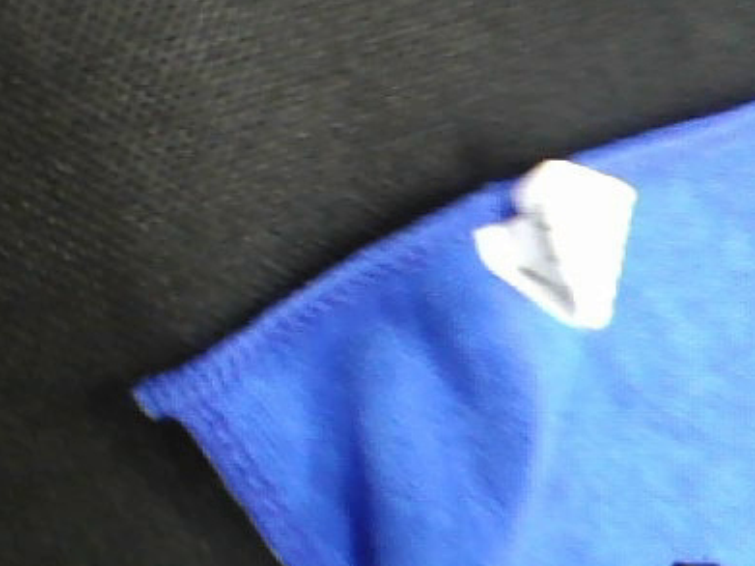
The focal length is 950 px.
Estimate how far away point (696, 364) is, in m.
0.172
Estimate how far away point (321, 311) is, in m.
0.142
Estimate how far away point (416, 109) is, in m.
0.150
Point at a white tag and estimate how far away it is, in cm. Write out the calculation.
Position in the image: (559, 252)
Edge pixels: (537, 302), (567, 160)
Apparent size = √((567 - 537)² + (302 - 160)²) = 145 px
True size ≈ 2.3 cm
Distance from the camera = focal length × true size / apparent size = 950 × 2.3 / 145 = 15.1 cm
